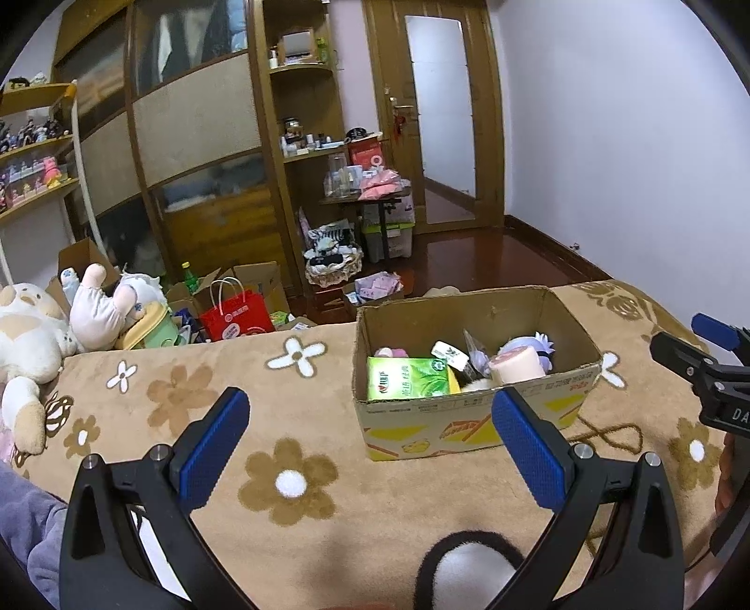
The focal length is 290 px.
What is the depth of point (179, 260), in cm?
129.9
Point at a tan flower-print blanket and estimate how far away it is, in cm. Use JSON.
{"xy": [311, 524], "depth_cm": 22.2}
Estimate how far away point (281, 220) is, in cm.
124.2
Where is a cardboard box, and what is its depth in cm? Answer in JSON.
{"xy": [457, 422], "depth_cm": 23.6}
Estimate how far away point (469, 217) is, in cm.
204.1
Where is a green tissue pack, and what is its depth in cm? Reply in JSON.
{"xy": [394, 377], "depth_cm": 24.3}
